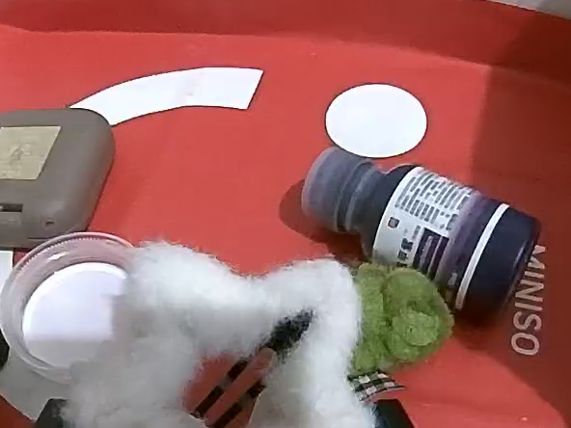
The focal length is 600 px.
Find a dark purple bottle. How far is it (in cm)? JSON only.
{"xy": [426, 230], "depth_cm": 12.8}
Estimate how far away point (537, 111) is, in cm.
17.0
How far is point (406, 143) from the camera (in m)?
0.174
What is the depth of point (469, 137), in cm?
17.1
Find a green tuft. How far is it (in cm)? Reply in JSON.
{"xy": [402, 312], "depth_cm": 12.0}
